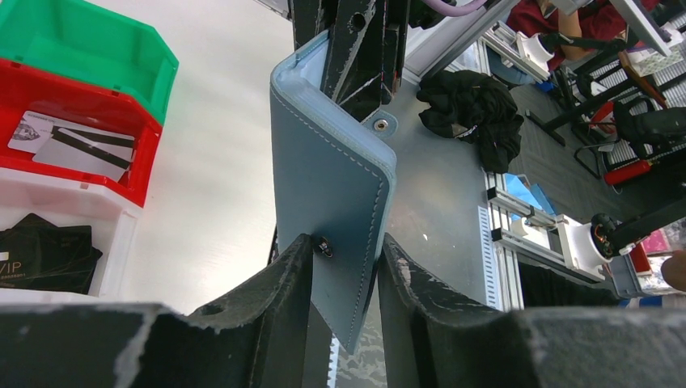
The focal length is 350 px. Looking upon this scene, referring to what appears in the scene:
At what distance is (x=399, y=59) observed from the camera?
23.0 cm

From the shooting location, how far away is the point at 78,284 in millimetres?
378

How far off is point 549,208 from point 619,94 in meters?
1.87

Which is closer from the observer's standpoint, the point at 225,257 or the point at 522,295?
the point at 225,257

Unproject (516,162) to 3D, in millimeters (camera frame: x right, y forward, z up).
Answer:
(1379, 2854, 264)

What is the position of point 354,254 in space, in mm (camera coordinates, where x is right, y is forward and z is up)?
(2, 129, -22)

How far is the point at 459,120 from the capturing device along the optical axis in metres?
0.86

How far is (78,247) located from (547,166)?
3.47m

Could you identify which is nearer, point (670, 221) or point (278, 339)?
point (278, 339)

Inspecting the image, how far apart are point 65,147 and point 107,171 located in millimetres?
53

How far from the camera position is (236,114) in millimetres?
583

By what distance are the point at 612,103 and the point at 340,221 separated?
14.623 feet

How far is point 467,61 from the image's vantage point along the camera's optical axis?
1106mm

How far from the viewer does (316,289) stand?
0.16 metres

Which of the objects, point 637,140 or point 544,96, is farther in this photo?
point 544,96

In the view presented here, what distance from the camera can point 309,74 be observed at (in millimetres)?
169

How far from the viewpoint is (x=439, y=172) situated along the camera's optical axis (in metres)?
0.81
